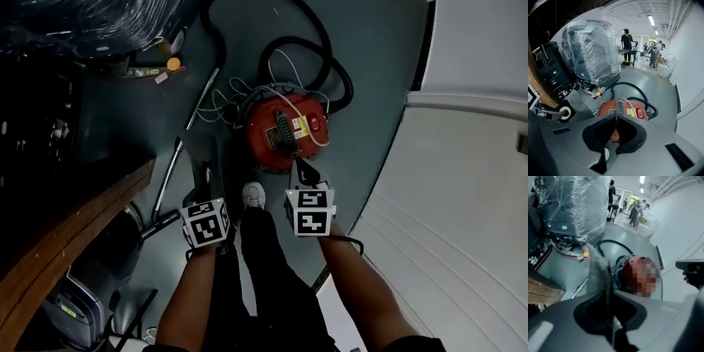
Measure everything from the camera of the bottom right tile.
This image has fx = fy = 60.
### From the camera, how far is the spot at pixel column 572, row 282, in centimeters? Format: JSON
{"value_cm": 47.4}

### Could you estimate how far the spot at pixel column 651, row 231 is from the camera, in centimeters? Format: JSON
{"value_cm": 208.3}

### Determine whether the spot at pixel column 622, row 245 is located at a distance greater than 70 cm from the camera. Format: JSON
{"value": true}

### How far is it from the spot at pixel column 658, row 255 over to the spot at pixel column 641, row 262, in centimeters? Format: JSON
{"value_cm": 139.7}

